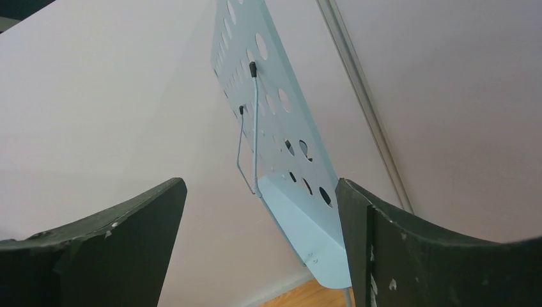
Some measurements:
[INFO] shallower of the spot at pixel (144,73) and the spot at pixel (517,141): the spot at pixel (517,141)
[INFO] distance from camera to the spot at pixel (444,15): 326 millimetres
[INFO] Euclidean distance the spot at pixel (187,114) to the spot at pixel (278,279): 566 millimetres
